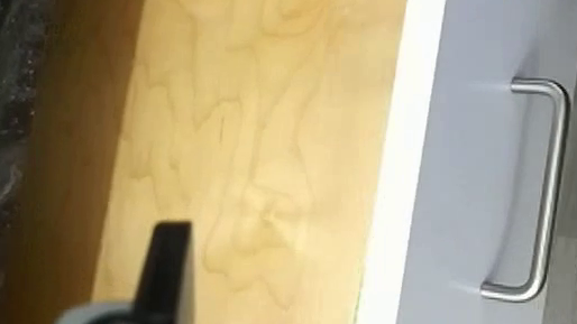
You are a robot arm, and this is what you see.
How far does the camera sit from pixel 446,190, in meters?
0.367 m
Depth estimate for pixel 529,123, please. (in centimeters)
42.4 cm
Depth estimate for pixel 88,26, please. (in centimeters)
66.4 cm
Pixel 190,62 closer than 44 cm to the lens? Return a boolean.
false
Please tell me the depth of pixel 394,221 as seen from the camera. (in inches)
13.8 in
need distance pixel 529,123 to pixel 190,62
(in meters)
0.258 m
